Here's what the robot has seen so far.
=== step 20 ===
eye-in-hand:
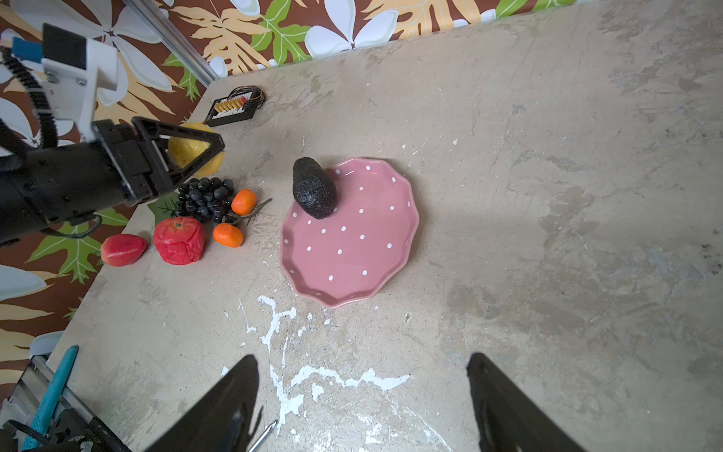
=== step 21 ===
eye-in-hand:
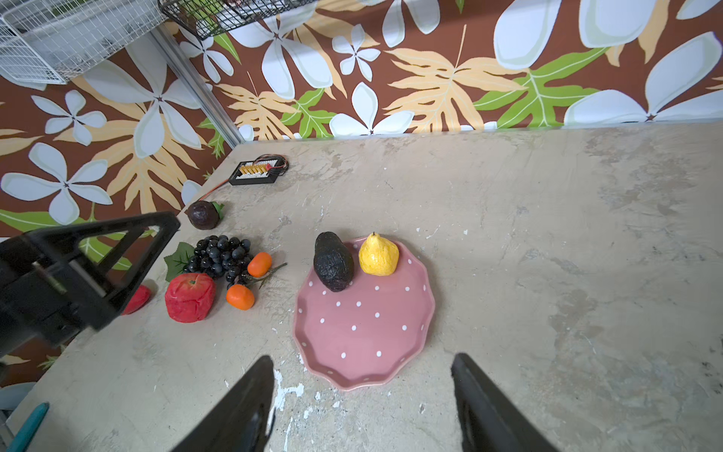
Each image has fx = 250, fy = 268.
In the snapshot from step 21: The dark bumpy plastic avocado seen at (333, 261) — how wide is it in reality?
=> Approx. 5.4 centimeters.
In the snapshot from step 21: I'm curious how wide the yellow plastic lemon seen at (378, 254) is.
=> Approx. 5.6 centimeters.
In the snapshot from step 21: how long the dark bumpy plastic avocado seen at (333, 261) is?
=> Approx. 8.0 centimeters.
